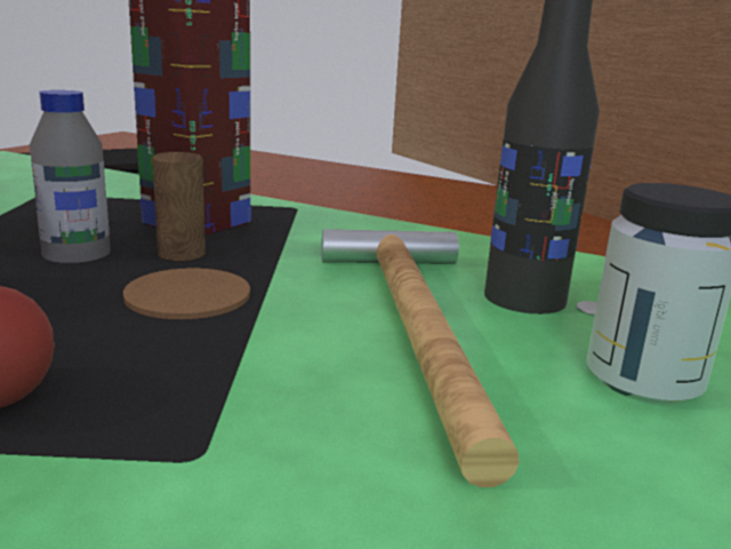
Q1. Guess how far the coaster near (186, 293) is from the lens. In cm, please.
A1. 46.0

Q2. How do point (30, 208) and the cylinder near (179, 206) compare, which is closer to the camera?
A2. cylinder near (179, 206)

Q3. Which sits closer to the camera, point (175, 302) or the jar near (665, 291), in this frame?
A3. jar near (665, 291)

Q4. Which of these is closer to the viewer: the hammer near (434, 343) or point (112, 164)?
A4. hammer near (434, 343)

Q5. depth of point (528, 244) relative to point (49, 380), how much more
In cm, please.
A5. 10.5

